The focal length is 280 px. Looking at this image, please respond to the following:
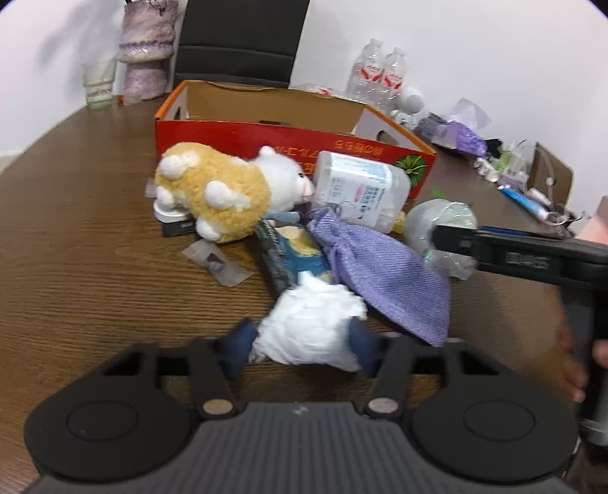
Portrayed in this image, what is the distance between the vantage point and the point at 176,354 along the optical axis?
0.280ft

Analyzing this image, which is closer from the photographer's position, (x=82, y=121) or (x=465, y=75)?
(x=82, y=121)

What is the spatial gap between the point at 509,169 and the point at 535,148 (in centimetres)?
23.7

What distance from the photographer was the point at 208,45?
0.451 meters

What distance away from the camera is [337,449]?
4.6 cm

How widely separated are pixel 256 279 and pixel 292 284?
39 millimetres

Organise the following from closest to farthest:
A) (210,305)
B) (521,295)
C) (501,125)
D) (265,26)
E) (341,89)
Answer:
(210,305)
(521,295)
(265,26)
(341,89)
(501,125)

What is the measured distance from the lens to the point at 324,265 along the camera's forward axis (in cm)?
21.0

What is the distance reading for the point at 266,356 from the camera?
0.158 meters

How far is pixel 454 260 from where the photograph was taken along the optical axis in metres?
0.215

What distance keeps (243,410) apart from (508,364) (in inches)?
9.82

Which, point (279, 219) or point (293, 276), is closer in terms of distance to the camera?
point (293, 276)

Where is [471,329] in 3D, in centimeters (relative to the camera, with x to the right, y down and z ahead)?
(15.2, 6.7, 21.6)

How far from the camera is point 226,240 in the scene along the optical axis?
21.4 centimetres

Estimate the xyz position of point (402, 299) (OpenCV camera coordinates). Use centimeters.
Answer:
(7.7, 3.4, 20.7)

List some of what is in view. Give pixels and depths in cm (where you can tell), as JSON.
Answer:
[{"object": "small clear wrapper", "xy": [219, 262]}, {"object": "snack packet", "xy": [289, 251], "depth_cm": 20.5}, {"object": "table", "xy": [76, 266], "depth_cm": 17.0}, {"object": "plush toy", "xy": [224, 190], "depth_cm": 18.4}, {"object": "crumpled white tissue", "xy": [310, 329], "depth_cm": 14.3}]

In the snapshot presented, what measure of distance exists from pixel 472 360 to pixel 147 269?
206 millimetres

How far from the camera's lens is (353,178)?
237mm
